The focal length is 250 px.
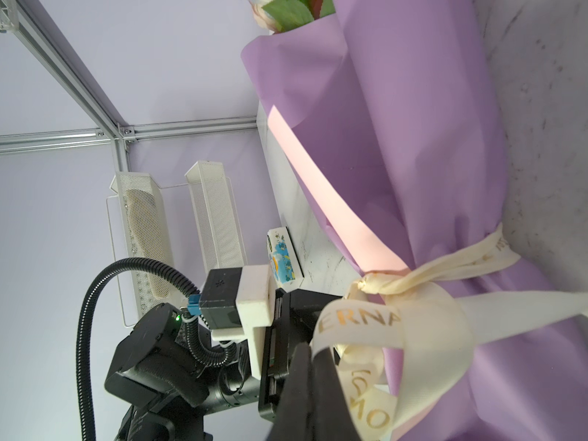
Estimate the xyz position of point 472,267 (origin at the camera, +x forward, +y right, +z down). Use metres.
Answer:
(0.113, 0.085, 0.021)

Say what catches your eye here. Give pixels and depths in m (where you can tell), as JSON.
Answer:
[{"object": "cream ribbon", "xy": [454, 265], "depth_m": 0.114}, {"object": "white mesh shelf", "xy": [144, 229]}]

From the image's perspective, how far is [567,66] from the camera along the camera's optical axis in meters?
0.102

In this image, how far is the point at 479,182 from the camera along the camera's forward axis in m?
0.109

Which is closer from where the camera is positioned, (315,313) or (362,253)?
(362,253)

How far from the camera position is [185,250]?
2.336ft

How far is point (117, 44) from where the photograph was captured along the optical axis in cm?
47.6

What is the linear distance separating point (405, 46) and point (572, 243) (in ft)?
0.401

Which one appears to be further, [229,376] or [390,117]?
[229,376]

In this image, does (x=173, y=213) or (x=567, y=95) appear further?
(x=173, y=213)

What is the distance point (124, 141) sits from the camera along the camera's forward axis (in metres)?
0.707

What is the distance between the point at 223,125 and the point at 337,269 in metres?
0.591

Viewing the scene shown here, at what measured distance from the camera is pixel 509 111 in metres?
0.127

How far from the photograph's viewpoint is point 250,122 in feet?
2.632

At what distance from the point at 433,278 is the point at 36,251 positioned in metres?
0.874

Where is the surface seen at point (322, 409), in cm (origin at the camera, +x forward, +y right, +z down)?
(6.3, 0.8, 4.5)

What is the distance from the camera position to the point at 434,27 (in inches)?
4.18

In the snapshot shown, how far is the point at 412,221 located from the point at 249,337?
131 mm
